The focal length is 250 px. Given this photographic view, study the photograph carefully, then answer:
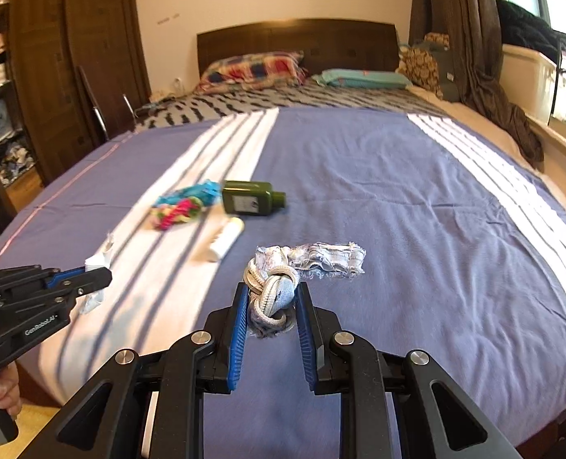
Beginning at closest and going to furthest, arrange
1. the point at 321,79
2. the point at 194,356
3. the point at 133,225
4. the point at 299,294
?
the point at 194,356
the point at 299,294
the point at 133,225
the point at 321,79

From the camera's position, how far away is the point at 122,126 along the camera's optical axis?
1.427 meters

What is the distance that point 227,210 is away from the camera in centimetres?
32.7

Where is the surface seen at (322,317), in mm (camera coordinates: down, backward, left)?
(33, -91, -15)

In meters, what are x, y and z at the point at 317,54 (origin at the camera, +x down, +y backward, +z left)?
(-1.219, -1.446, -0.258)

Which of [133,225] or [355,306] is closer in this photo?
[355,306]

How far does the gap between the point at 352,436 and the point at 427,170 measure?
1.584 ft

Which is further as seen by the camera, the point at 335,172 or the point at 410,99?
the point at 410,99

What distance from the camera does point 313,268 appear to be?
0.137 meters

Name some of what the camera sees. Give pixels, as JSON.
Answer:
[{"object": "white strip", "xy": [96, 263]}, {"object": "wardrobe", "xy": [57, 75]}, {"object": "grey-white knotted rope scrap", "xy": [274, 286]}]

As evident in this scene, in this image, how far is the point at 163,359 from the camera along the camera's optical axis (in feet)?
0.227

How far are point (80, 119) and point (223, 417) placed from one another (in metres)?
1.820

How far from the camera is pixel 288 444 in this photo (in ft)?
0.410

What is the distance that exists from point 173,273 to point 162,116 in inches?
43.83

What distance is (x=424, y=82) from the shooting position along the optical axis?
3.878 feet

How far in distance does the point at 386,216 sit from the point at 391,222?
0.041ft

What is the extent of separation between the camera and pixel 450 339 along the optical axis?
0.536 feet

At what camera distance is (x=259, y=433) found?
131mm
